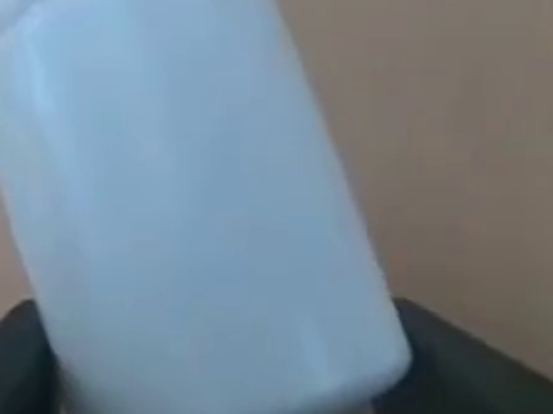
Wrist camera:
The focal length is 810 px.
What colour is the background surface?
brown
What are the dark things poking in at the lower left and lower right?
the gripper's fingers
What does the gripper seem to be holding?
a white bottle-like container
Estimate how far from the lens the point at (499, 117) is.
11.0 cm
